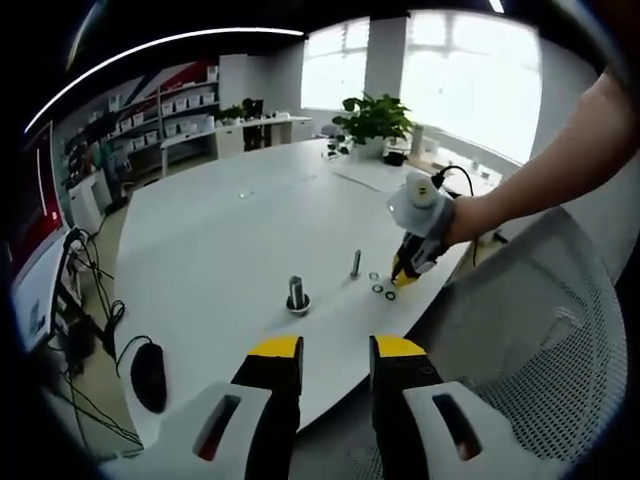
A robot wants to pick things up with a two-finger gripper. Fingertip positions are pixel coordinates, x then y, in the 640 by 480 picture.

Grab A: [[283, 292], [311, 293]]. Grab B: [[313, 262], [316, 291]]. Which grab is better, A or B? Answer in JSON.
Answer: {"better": "A", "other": "misses"}

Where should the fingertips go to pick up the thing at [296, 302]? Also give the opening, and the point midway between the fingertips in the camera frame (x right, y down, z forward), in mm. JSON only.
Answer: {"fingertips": [[280, 305], [312, 285]], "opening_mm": 59, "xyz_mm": [-53, 75, 296]}

